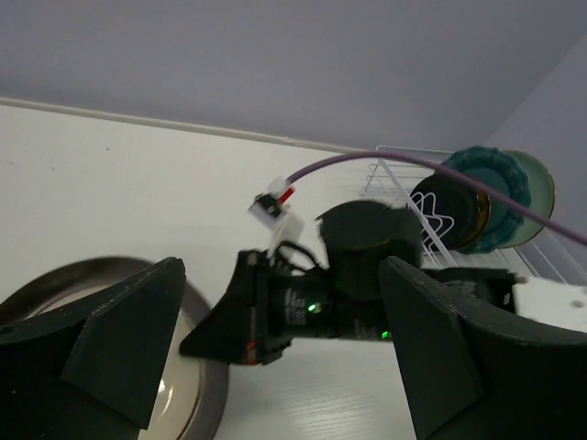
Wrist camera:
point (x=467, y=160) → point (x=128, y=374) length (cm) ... 71.6
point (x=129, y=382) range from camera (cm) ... 10.3
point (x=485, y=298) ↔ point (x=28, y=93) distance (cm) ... 74.1
